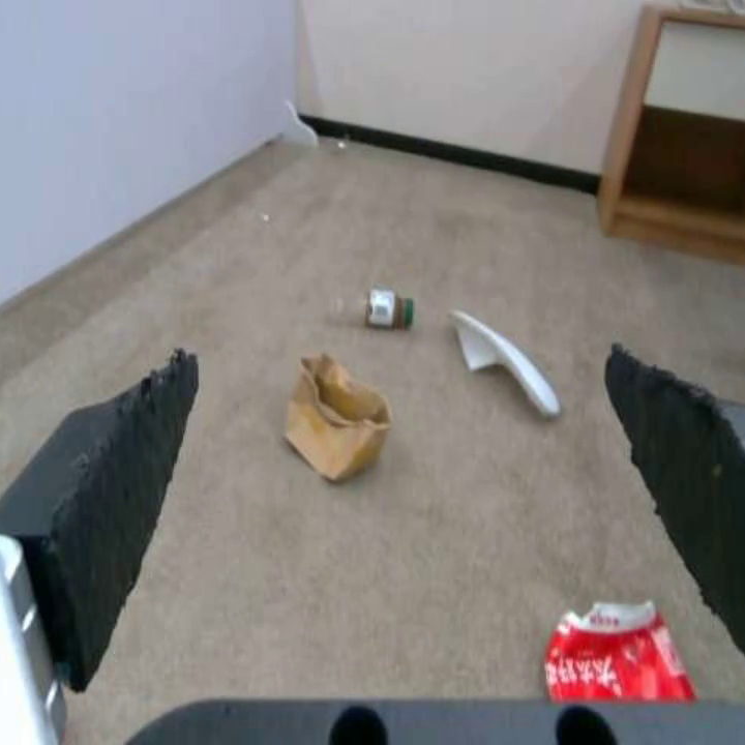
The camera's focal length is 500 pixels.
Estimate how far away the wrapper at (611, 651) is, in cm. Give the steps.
Actual span ~ 14.2 cm
Opposite edges: (545, 651), (676, 651)
Span in pixels = 676 - 545 = 131 px
Depth = focal length * actual span / span in pixels = 500 * 14.2 / 131 = 54.2 cm
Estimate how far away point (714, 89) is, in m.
1.246
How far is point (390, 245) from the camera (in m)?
1.282
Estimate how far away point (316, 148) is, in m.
1.797
